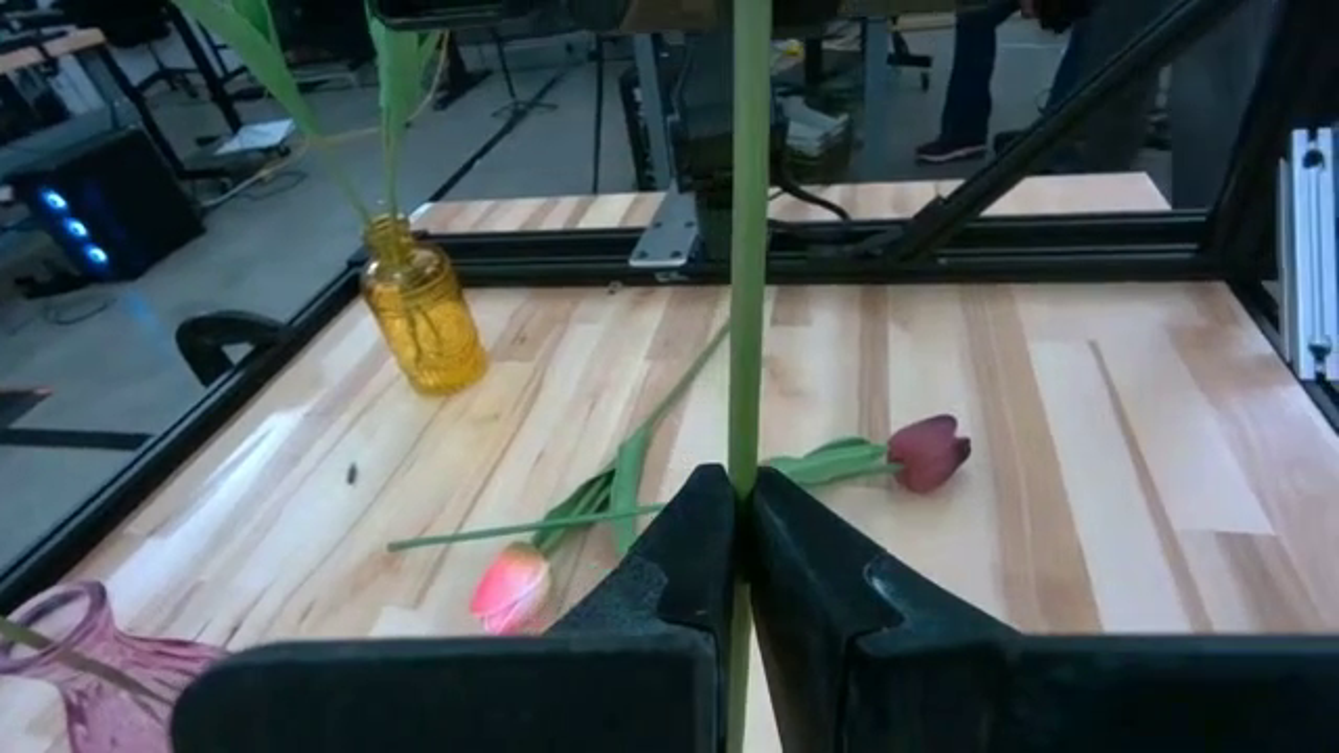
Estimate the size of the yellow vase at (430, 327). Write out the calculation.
True size ≈ 13.0 cm
Edge pixels: (377, 221), (460, 387)
Size in the image = √((460 - 377)² + (387 - 221)²) = 186 px
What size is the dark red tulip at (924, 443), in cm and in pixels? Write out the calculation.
True size ≈ 3.5 cm
Edge pixels: (914, 422), (944, 482)
Size in the image = √((944 - 914)² + (482 - 422)²) = 67 px
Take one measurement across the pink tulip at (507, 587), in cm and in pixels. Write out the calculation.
True size ≈ 3.2 cm
Edge pixels: (486, 571), (538, 610)
Size in the image = √((538 - 486)² + (610 - 571)²) = 65 px
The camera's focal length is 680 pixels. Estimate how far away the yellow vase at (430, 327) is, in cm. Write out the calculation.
Distance = focal length × true size / size in the image = 680 × 13.0 / 186 = 47.5 cm
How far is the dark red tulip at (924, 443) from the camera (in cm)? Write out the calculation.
Distance = focal length × true size / size in the image = 680 × 3.5 / 67 = 35.5 cm
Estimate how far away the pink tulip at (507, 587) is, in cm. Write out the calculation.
Distance = focal length × true size / size in the image = 680 × 3.2 / 65 = 33.5 cm
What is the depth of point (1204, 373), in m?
0.41
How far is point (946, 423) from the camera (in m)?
0.37
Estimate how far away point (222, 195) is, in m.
3.58
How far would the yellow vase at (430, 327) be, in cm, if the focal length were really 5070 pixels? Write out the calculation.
Distance = focal length × true size / size in the image = 5070 × 13.0 / 186 = 354.4 cm
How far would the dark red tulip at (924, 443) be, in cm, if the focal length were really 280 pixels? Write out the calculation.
Distance = focal length × true size / size in the image = 280 × 3.5 / 67 = 14.6 cm
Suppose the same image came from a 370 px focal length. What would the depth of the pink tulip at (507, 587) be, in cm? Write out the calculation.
Distance = focal length × true size / size in the image = 370 × 3.2 / 65 = 18.2 cm
